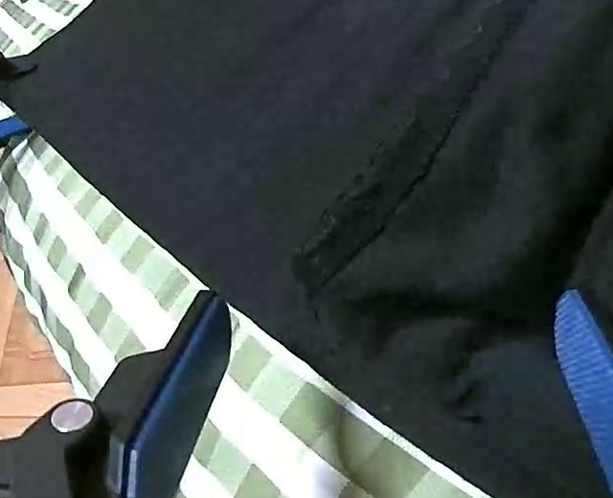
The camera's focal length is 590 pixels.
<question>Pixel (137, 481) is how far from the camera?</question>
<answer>2.9 inches</answer>
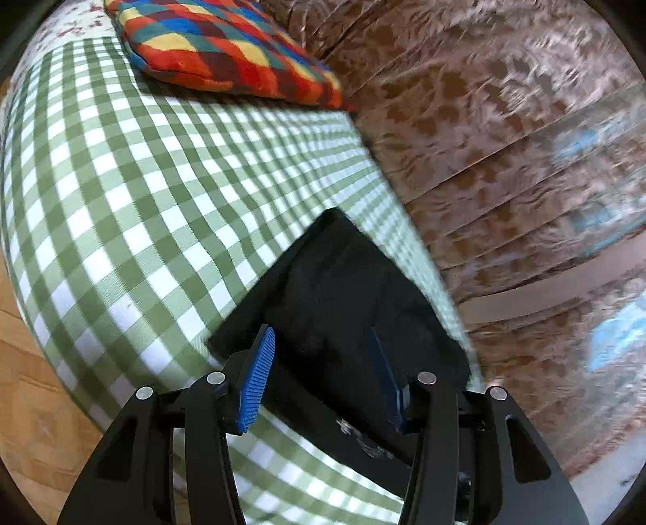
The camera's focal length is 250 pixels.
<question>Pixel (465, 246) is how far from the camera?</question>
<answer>19.1 inches</answer>
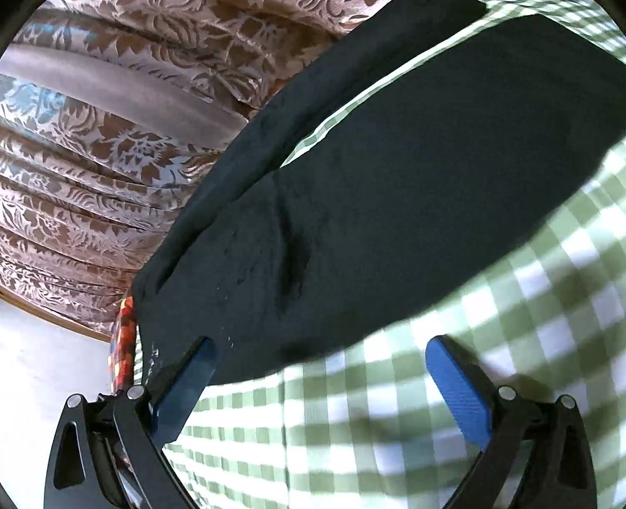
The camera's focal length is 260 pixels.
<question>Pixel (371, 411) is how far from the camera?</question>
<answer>4.0 inches</answer>
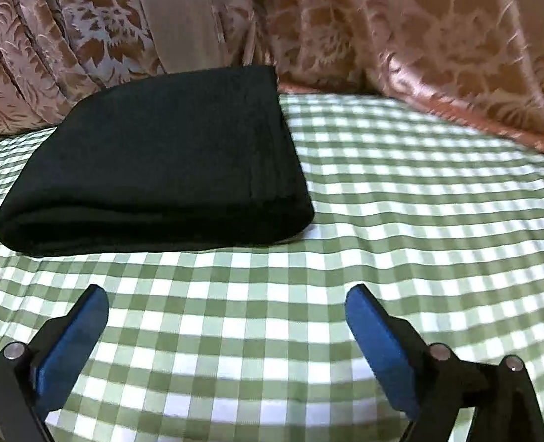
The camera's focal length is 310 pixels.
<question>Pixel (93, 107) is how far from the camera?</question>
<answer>11.8 inches</answer>
